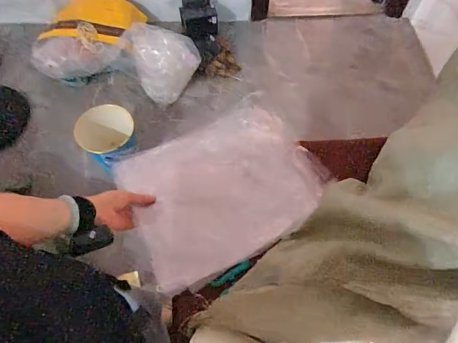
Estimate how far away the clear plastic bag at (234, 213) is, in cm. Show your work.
Edge pixels: (137, 235), (313, 158)
Real span ≈ 40.3 cm
Span in pixels = √((313 - 137)² + (235 - 158)²) = 192 px
Focal length ≈ 350 px
Depth = focal length × real span / span in pixels = 350 × 40.3 / 192 = 73.5 cm
